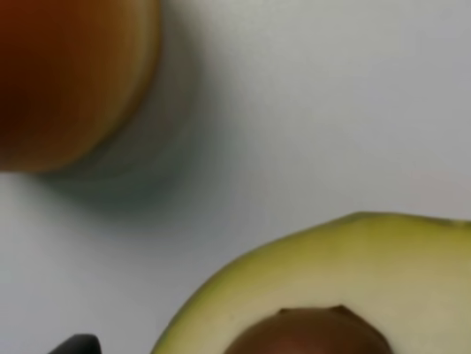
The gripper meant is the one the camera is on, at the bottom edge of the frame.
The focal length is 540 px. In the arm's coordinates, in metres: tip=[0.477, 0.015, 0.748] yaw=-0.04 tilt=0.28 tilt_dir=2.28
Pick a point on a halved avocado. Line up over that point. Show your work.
Halved avocado: at (353, 319)
Spot straight below the gripper: (295, 347)
Offset right in the picture ≈ 0.012 m
Offset up in the picture ≈ 0.014 m
Picture right, in the arm's axes = (cos(yaw), sin(yaw)) = (cos(-0.04), sin(-0.04)) = (0.999, -0.040)
Picture up, in the arm's axes = (-sin(yaw), cos(yaw)) = (0.040, 0.999)
Move = offset right × picture right + offset up × picture up = 0.012 × (0.999, -0.040) + 0.014 × (0.040, 0.999) = (0.013, 0.014) m
Goal = tip + move = (0.477, 0.015) + (0.013, 0.014) = (0.490, 0.029) m
Length of the move = √(0.013² + 0.014²) = 0.019 m
Already lined up (within 0.02 m)? 0.019 < 0.02, so yes
